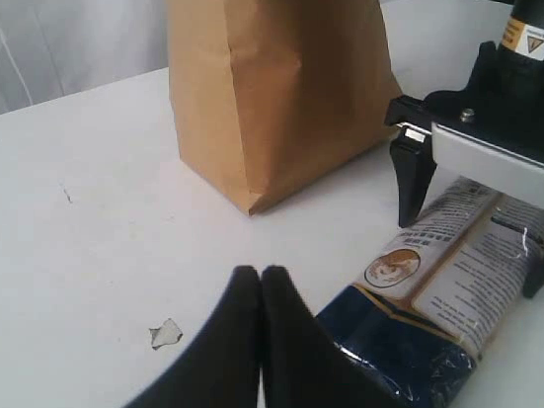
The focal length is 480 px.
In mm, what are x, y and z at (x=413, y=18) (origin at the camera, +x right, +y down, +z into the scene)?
(240, -316, 823)

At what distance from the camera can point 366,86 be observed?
41.2cm

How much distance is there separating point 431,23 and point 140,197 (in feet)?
1.925

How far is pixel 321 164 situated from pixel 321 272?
0.345ft

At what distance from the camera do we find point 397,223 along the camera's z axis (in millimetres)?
408

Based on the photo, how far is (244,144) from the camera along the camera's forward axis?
1.241ft

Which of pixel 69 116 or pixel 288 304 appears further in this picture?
pixel 69 116

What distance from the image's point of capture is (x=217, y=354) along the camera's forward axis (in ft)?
0.262

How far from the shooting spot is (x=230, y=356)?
7.9cm

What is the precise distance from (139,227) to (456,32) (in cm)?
59.1

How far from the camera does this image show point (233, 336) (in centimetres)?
8.5

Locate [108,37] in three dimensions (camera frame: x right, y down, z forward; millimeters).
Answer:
(-262, -266, 755)

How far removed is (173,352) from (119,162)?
0.869 ft

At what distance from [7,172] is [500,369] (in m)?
0.495

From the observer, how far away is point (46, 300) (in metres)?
0.367

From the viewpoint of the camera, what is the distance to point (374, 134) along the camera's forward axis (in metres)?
0.455

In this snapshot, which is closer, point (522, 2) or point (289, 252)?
point (522, 2)

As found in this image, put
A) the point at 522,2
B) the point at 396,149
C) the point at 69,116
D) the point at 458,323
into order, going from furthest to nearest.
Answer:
1. the point at 69,116
2. the point at 396,149
3. the point at 458,323
4. the point at 522,2

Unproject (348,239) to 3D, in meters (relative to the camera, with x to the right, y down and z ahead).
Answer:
(0.061, 0.028, 0.397)

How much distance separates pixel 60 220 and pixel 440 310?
0.333 meters

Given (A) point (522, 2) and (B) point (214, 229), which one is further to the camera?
(B) point (214, 229)

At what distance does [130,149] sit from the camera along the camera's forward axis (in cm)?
54.2

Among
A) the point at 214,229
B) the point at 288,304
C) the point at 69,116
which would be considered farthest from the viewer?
the point at 69,116
